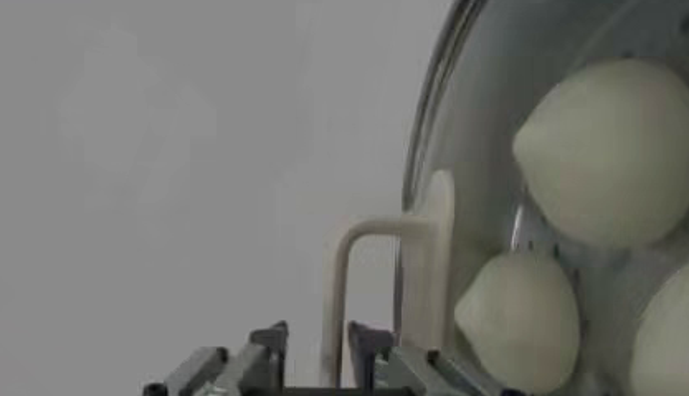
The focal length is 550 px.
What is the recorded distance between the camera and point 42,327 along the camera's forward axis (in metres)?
0.51

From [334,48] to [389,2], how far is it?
0.07 m

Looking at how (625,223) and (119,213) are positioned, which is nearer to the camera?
(625,223)

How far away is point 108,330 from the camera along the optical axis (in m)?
0.51

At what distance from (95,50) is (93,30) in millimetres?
19

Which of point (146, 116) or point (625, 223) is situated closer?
point (625, 223)

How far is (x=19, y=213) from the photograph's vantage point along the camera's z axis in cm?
50.2

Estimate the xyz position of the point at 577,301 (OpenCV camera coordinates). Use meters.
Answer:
(0.109, 0.049, 0.265)

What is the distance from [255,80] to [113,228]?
0.657 ft

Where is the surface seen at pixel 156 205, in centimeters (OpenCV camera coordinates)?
(-18.4, 0.7, 51.6)

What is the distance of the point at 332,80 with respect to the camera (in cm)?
53.3

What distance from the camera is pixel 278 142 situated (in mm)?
529

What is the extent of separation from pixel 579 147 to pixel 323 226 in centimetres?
34.5

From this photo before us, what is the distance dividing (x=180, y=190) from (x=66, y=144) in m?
0.12

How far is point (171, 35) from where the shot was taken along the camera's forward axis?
51.0 cm

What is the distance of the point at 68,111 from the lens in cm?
50.2

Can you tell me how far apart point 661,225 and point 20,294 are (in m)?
0.53

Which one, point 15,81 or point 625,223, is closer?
point 625,223

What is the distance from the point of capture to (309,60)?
1.737ft

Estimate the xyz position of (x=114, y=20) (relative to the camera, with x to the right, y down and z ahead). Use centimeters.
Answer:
(-22.0, -17.0, 50.3)

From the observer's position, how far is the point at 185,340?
524 millimetres
